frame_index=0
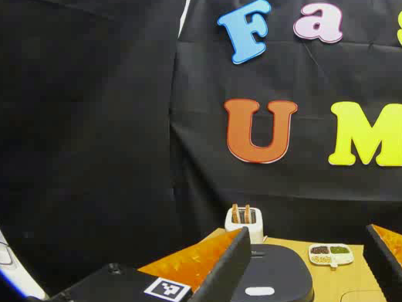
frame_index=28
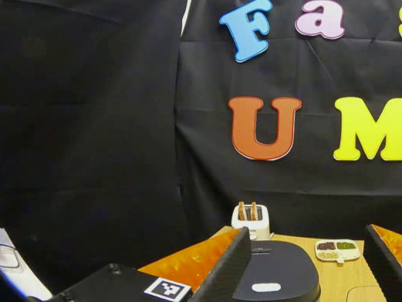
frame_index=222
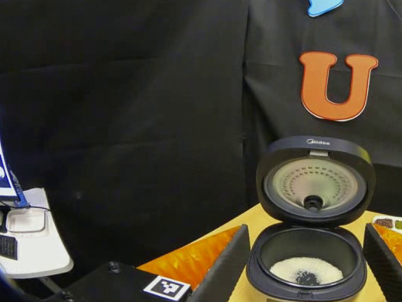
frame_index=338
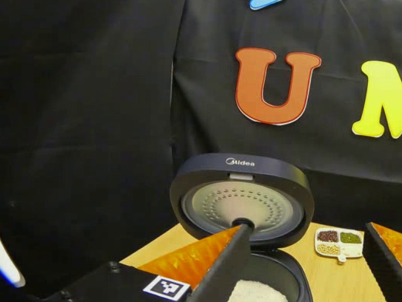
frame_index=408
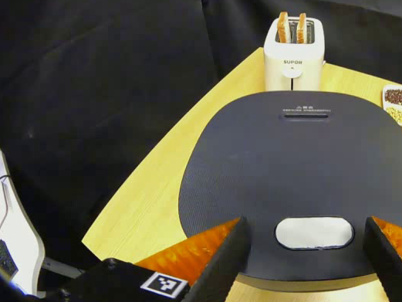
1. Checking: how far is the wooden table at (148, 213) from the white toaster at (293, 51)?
~40.4 cm.
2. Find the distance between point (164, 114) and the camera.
~92.7 cm.
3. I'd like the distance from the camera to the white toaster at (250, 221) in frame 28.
~71.2 cm.
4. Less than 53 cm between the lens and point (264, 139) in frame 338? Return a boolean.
False
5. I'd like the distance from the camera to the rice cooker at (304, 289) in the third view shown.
~30.7 cm.
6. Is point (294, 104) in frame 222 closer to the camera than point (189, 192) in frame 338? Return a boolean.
False
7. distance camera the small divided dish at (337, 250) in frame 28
~66.2 cm.
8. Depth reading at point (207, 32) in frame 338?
~87.9 cm.
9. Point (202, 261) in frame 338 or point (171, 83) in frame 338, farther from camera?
Point (171, 83) in frame 338.
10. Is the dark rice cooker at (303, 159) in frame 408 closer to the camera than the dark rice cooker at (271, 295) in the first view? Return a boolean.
True
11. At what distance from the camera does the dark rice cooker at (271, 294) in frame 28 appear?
~32.3 cm.
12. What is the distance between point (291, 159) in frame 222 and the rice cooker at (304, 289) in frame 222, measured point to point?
~24.3 cm.
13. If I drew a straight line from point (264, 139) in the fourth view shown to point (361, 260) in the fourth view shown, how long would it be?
~55.1 cm.
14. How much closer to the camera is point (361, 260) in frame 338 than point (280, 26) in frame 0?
43.9 cm.
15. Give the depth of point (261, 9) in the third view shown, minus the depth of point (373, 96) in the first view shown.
17.5 cm.
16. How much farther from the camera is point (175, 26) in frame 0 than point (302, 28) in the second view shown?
20.8 cm.
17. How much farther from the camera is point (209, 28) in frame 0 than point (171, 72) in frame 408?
26.7 cm.
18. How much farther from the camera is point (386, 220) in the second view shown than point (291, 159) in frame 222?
37.5 cm.
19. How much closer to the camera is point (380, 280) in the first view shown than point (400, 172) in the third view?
56.2 cm.
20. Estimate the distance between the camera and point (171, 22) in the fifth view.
~71.2 cm.
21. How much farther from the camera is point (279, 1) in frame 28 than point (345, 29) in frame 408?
42.0 cm.
